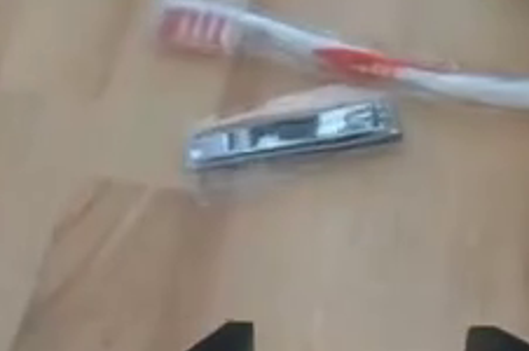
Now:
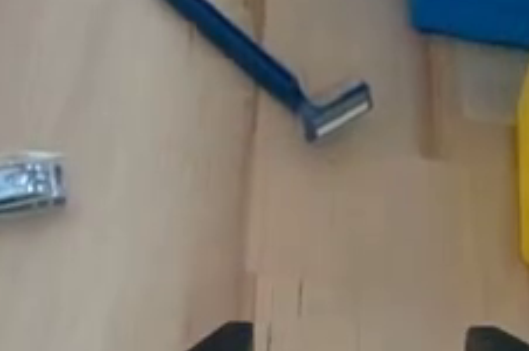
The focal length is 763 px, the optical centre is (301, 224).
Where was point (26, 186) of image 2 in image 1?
[364, 124]
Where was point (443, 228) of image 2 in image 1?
out of view
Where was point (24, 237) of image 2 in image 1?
[364, 175]
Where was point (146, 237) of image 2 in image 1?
[481, 176]
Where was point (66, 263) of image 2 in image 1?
[406, 200]
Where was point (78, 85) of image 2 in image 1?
[402, 28]
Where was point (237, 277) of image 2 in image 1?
out of view
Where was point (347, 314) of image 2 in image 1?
out of view
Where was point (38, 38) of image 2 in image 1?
out of view
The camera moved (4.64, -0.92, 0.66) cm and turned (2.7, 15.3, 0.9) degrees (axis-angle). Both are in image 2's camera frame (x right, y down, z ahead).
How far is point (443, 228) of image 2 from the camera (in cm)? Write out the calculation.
Same point in image 1: out of view, so can't triangulate
Estimated depth: about 30.7 cm
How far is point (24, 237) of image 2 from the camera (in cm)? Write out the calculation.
Same point in image 1: (364, 175)
Lens distortion: small
With the camera's turn undone = (364, 175) rotated by (-2.7, -15.3, -0.9) degrees = (158, 211)
Shift in x = 158 - 24 = 134 px
Pixels from centre = 158 - 301 = -143 px
Depth = (focal length * move right - pixels from centre * move ahead) / shift = (763 * 4.64 - (-143) * 0.66) / 134 = (3540.32 - (-94.38)) / 134 = 3634.7 / 134 = 27.1 cm
